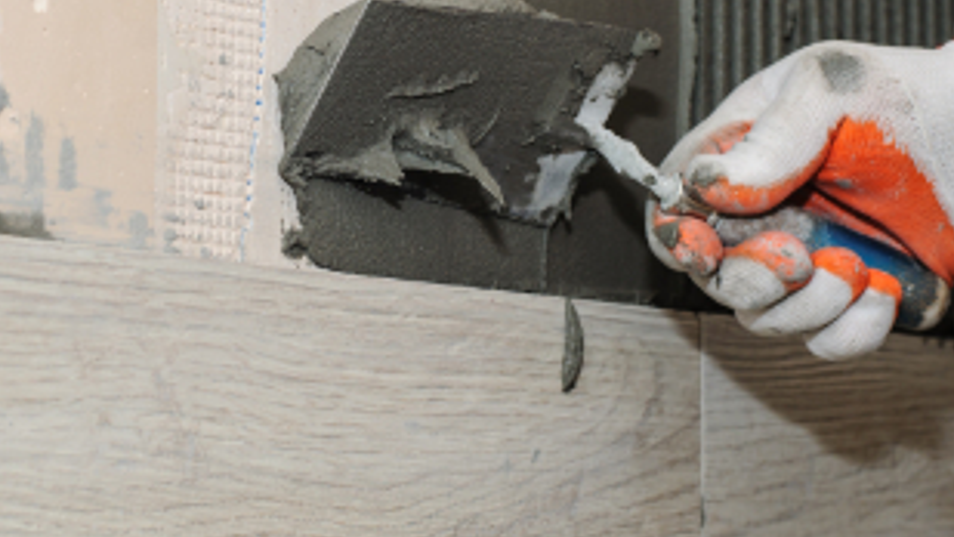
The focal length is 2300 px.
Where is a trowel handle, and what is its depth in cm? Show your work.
Location: (893, 263)
Opposite edges: (810, 217), (946, 313)
Span in the image = √((946 - 810)² + (313 - 217)²) = 166 px
Real span ≈ 6.4 cm
Distance from the camera = focal length · real span / span in the image = 2300 · 6.4 / 166 = 88.7 cm
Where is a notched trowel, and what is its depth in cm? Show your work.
Location: (477, 143)
Opposite edges: (279, 81), (946, 291)
Span in the image = √((946 - 279)² + (291 - 81)²) = 699 px
Real span ≈ 25.8 cm
Distance from the camera = focal length · real span / span in the image = 2300 · 25.8 / 699 = 84.9 cm
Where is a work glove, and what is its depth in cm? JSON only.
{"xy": [856, 189], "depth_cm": 87.1}
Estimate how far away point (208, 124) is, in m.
0.813
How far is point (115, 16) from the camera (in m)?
0.794
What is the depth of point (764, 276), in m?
0.838
